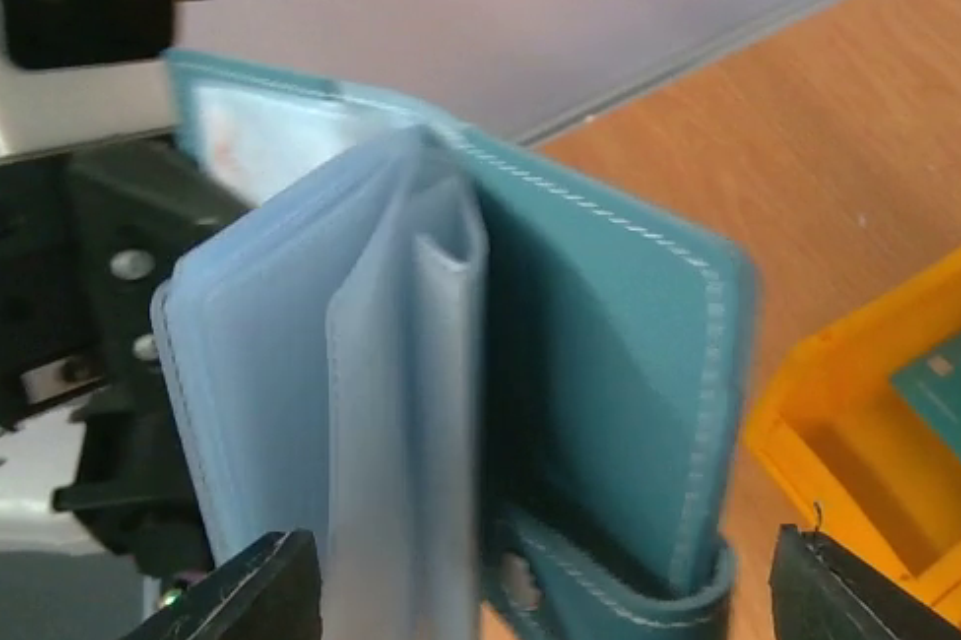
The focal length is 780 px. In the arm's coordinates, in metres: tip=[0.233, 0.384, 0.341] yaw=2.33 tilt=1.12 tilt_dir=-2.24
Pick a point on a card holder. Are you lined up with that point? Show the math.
Card holder: pixel (591, 318)
Going straight down, the gripper lands at: (582, 613)
Gap right in the picture ≈ 0.008 m
Gap up in the picture ≈ 0.033 m
Picture right, in the arm's axes = (cos(yaw), sin(yaw)) = (cos(2.33), sin(2.33)) = (-0.688, 0.725)
Picture up, in the arm's axes = (-sin(yaw), cos(yaw)) = (-0.725, -0.688)
Move = gap right × picture right + gap up × picture up = 0.008 × (-0.688, 0.725) + 0.033 × (-0.725, -0.688) = (-0.029, -0.017) m
New position = tip + move = (0.233, 0.384) + (-0.029, -0.017) = (0.204, 0.367) m
Distance to move = √((-0.029)² + (-0.017)²) = 0.034 m
Lined up (within 0.02 m)? 0.034 ≥ 0.02, so no
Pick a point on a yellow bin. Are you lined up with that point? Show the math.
Yellow bin: pixel (841, 442)
Going straight down, the gripper lands at: (582, 613)
Gap right in the picture ≈ 0.076 m
Gap up in the picture ≈ 0.161 m
Picture right, in the arm's axes = (cos(yaw), sin(yaw)) = (cos(2.33), sin(2.33)) = (-0.688, 0.725)
Picture up, in the arm's axes = (-sin(yaw), cos(yaw)) = (-0.725, -0.688)
Move = gap right × picture right + gap up × picture up = 0.076 × (-0.688, 0.725) + 0.161 × (-0.725, -0.688) = (-0.169, -0.056) m
New position = tip + move = (0.233, 0.384) + (-0.169, -0.056) = (0.064, 0.328) m
Distance to move = √((-0.169)² + (-0.056)²) = 0.178 m
Lined up (within 0.02 m)? 0.178 ≥ 0.02, so no
